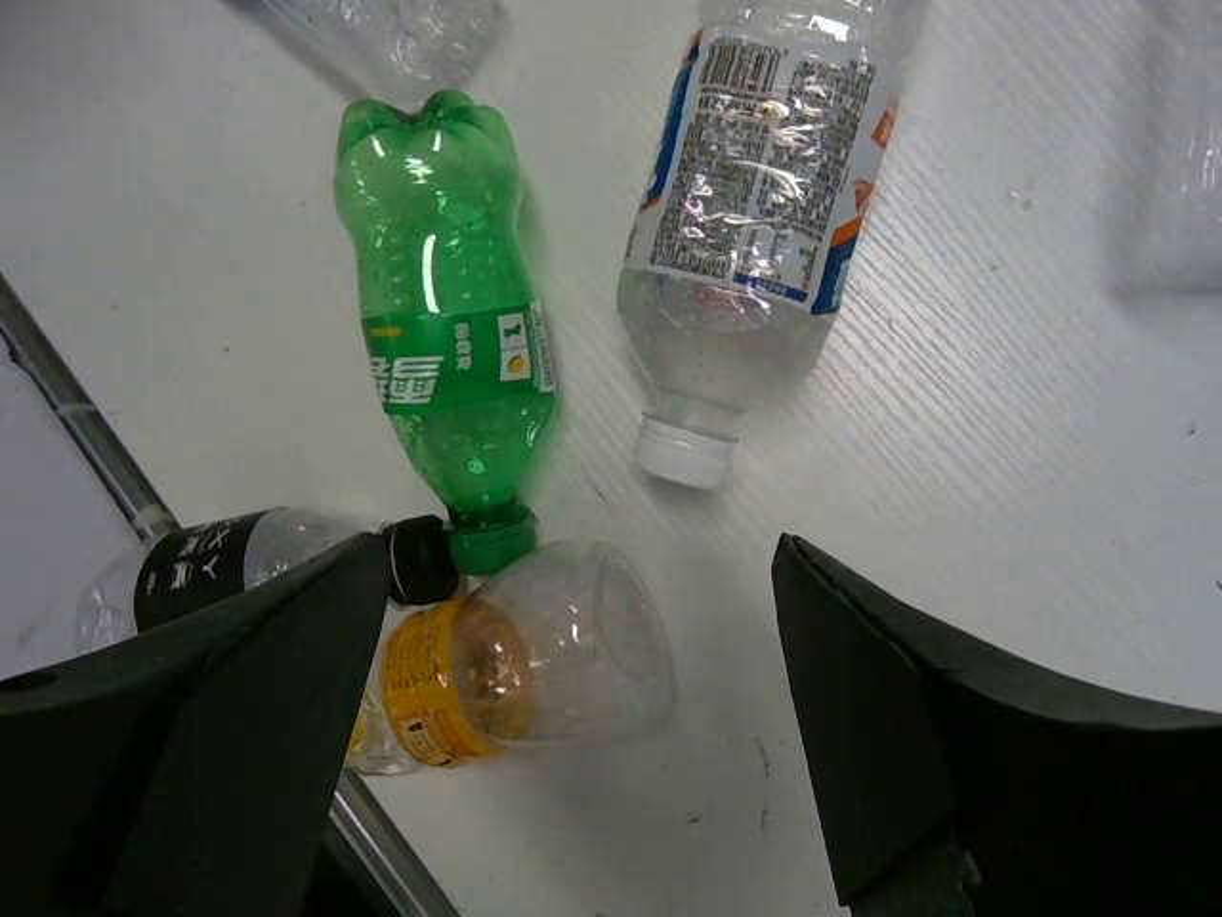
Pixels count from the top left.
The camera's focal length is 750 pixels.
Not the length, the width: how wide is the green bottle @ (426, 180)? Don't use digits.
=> six centimetres
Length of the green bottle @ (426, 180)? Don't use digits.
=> fifteen centimetres
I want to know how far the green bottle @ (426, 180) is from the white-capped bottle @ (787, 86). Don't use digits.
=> eleven centimetres
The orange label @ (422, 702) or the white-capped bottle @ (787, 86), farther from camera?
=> the orange label
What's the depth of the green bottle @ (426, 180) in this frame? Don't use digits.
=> twenty-three centimetres
